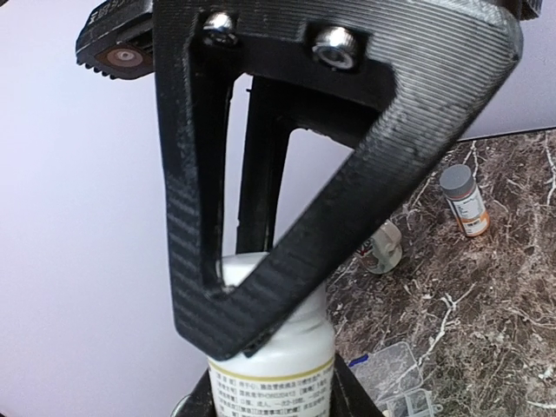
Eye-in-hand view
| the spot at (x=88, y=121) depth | 488 millimetres |
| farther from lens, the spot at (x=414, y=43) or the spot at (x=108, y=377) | The spot at (x=108, y=377) |
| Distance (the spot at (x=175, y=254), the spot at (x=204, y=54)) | 39 millimetres |
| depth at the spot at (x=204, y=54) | 48 millimetres |
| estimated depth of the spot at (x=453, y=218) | 456 millimetres |
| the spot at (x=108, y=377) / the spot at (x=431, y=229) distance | 699 millimetres |
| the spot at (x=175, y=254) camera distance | 57 millimetres |
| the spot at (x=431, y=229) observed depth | 477 millimetres |
